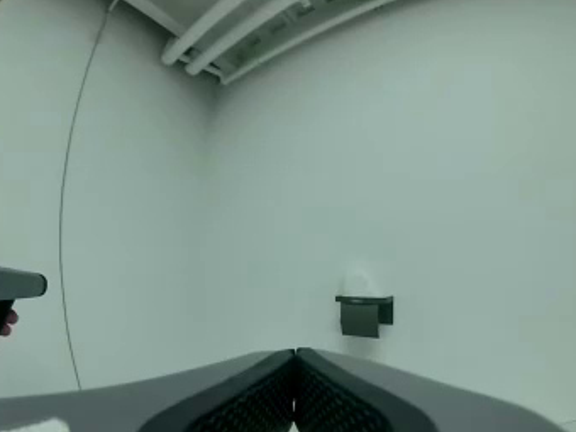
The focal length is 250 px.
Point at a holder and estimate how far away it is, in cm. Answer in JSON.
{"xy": [365, 314], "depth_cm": 91.8}
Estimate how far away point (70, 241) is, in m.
1.153
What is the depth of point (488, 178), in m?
0.834
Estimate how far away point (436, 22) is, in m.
1.037
